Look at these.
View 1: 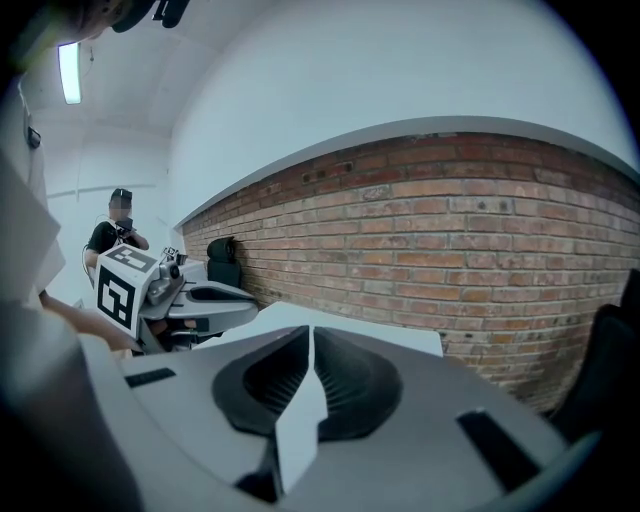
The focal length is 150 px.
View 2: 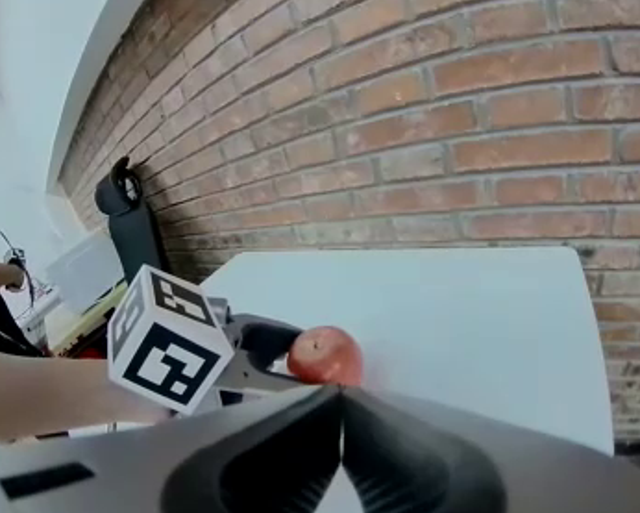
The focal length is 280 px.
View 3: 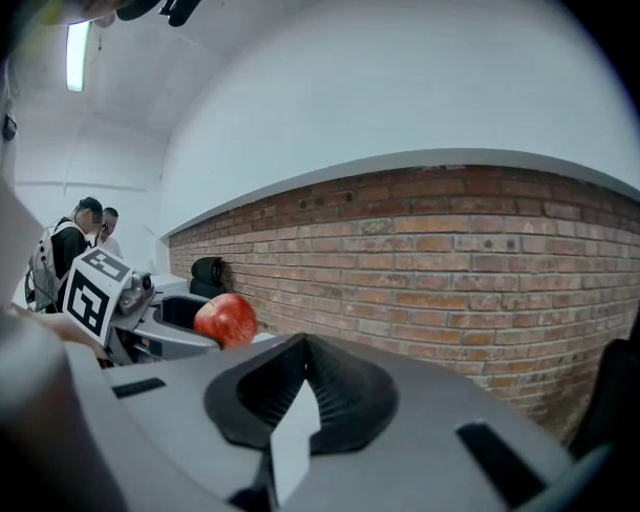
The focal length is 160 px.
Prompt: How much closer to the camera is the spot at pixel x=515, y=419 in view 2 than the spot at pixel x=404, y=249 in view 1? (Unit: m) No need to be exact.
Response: 0.28 meters

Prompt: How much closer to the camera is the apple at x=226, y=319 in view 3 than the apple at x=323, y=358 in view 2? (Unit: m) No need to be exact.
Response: 0.11 meters

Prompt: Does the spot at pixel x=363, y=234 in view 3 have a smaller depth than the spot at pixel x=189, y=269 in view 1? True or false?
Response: true

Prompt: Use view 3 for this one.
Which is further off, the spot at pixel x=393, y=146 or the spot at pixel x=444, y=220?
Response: the spot at pixel x=444, y=220

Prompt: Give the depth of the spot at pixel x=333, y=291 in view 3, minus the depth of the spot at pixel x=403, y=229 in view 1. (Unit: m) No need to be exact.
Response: 0.12 meters

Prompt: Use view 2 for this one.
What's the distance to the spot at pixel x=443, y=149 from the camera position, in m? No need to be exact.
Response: 0.38 meters

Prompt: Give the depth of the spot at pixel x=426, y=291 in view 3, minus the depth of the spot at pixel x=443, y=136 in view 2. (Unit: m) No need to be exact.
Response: 0.07 meters

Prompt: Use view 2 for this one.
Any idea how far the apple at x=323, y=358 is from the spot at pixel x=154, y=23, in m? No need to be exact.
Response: 0.81 meters

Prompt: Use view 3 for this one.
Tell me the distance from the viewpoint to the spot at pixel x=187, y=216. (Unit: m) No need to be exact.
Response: 0.93 meters

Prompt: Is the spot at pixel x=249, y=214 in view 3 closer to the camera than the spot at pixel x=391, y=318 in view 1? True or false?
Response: false

